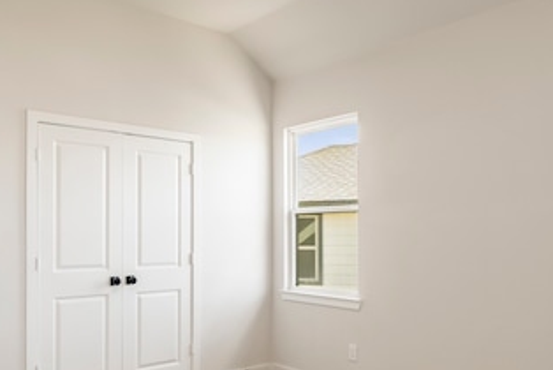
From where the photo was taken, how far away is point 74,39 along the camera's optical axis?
3954 millimetres

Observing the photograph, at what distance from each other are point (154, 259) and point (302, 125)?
174 centimetres

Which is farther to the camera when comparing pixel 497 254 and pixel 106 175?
pixel 106 175

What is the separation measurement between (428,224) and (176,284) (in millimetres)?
2050

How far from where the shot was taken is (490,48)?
11.4 feet

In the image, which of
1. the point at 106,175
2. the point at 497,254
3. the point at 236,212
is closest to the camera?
the point at 497,254

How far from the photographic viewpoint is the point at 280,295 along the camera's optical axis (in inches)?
192

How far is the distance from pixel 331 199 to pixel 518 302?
1.82 metres

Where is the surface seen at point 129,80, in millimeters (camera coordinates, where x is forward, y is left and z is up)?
(4224, 1129, 793)

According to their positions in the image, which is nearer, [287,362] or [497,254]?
[497,254]

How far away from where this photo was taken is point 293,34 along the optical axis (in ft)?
14.8

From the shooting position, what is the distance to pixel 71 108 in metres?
3.90

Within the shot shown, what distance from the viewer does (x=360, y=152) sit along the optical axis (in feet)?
14.0

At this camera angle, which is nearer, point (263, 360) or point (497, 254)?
point (497, 254)

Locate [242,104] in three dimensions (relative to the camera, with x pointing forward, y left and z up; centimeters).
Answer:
(491, 31, 71)

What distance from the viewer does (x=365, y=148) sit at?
4.22 metres

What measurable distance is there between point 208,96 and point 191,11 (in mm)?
690

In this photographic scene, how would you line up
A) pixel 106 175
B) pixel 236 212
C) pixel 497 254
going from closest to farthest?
pixel 497 254 < pixel 106 175 < pixel 236 212

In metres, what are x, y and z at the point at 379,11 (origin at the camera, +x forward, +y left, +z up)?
(3.90, -0.72, 1.21)

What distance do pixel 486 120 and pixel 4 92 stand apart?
3.14 metres

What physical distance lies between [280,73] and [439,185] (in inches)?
76.8

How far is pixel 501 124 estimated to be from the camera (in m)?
3.39

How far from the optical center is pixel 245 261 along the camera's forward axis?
4816 mm
